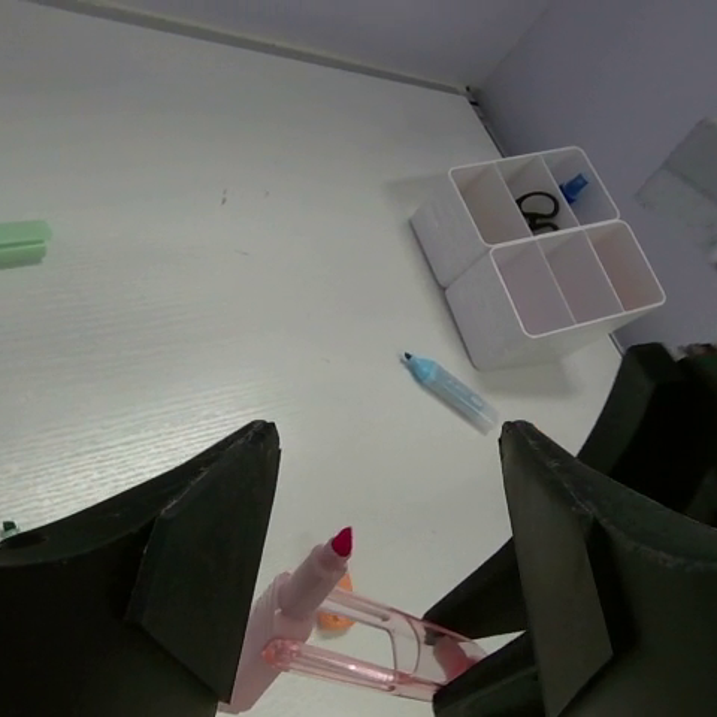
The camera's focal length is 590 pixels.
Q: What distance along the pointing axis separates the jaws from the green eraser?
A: 0.185 meters forward.
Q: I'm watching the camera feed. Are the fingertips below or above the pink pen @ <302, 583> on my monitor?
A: The fingertips appear above the pink pen @ <302, 583> in the 2D image.
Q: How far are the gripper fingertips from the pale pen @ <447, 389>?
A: The gap is 0.357 meters.
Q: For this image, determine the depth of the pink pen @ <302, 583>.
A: Roughly 0.154 meters.
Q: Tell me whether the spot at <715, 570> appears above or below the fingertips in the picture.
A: The spot at <715, 570> appears below the fingertips in the picture.
